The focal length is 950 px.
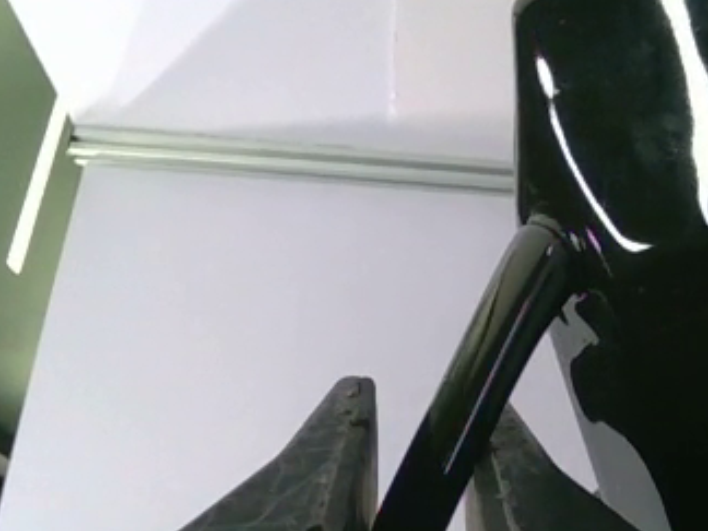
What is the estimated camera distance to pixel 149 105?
961 millimetres

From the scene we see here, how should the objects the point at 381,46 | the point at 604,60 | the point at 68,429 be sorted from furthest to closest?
the point at 68,429, the point at 381,46, the point at 604,60

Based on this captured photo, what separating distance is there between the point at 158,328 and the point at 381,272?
23.1 cm

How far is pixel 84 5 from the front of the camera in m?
0.836

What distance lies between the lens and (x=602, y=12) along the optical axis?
111 mm

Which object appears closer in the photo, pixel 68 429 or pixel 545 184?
pixel 545 184

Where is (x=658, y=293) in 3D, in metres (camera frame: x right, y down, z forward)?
(0.038, 0.003, 0.113)

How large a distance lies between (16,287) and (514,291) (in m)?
2.424

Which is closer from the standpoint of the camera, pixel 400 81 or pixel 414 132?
pixel 400 81

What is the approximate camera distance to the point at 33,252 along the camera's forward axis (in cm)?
230.8

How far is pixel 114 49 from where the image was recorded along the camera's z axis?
885mm

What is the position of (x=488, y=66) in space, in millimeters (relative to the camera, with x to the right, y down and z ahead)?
(125, -181, 862)

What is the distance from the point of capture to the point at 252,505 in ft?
0.315

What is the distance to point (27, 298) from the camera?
2.439 meters

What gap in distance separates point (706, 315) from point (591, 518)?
0.035m

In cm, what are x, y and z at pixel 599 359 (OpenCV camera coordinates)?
(3.1, 1.2, 11.7)

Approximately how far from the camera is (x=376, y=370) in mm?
940

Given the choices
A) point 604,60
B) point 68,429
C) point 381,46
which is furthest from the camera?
point 68,429

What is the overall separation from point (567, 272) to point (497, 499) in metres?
0.033

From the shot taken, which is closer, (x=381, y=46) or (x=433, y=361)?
(x=381, y=46)

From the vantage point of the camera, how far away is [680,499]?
0.377 ft

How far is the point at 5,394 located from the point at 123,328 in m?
1.919

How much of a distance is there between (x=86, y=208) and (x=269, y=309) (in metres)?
0.228
